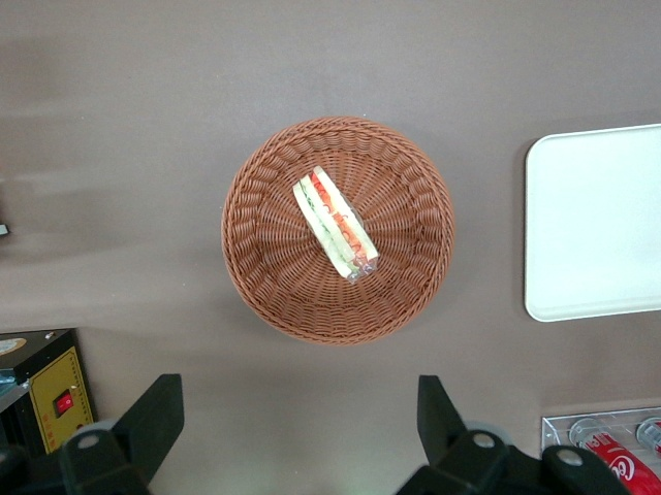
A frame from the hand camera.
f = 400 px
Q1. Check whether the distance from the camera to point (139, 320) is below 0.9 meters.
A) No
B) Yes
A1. B)

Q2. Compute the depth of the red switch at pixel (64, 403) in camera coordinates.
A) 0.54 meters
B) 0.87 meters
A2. A)

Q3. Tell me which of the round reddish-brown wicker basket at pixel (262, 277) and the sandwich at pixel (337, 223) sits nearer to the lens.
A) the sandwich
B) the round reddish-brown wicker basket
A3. A)

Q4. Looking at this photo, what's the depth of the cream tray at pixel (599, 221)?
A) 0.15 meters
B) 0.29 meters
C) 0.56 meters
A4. C)

